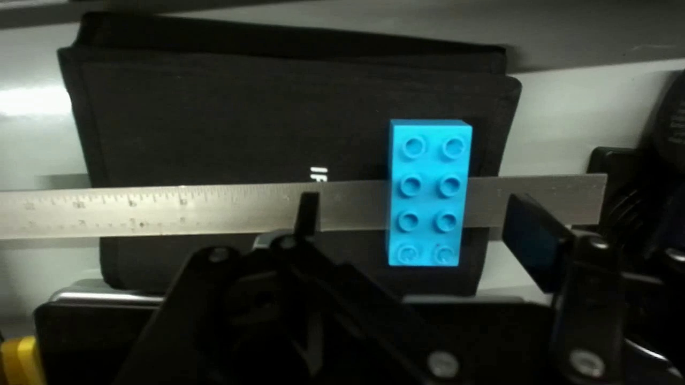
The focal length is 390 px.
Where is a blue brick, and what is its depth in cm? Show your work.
Position in the image: (429, 193)
Endpoints: (389, 191), (465, 193)
Size in pixels = √((465 − 389)² + (193 − 191)²) = 76 px
True size ≈ 3.4 cm
Distance = focal length × true size ÷ size in pixels = 390 × 3.4 ÷ 76 = 17.4 cm
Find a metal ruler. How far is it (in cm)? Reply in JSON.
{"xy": [241, 208], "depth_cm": 18.0}
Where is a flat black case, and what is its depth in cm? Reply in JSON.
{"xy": [213, 118], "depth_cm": 19.2}
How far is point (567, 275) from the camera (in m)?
0.10
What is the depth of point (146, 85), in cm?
18.9
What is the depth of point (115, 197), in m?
0.18
